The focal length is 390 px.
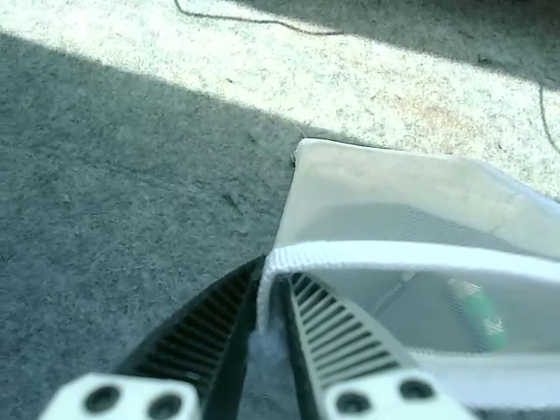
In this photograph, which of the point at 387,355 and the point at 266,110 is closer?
the point at 387,355

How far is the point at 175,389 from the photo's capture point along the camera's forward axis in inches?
2.90

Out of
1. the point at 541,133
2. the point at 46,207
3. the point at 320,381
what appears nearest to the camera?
the point at 320,381

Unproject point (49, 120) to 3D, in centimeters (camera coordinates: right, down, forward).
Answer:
(-17.8, -6.9, 30.5)

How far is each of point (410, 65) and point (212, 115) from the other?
0.17 metres

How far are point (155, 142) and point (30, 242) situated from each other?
11.5cm

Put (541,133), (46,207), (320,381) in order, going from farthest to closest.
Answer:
(541,133) → (46,207) → (320,381)

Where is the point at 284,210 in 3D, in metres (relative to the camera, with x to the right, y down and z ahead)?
(0.003, 0.001, 0.293)

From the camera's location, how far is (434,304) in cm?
26.9

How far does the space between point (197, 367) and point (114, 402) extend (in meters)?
0.02

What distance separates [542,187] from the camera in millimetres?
309

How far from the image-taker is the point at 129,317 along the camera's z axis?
280 millimetres

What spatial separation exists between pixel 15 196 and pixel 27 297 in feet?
0.24

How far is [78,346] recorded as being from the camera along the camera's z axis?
27.5 cm

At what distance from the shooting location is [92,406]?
0.233 feet

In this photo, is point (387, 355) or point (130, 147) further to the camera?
point (130, 147)

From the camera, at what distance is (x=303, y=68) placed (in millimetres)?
321

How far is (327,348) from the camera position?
0.09 m

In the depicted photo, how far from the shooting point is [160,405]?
0.238ft

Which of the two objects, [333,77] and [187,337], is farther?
[333,77]

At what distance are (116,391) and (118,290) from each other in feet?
0.75

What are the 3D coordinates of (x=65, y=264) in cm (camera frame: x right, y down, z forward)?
(-15.5, 4.0, 28.5)

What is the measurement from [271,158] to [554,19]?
0.907 ft
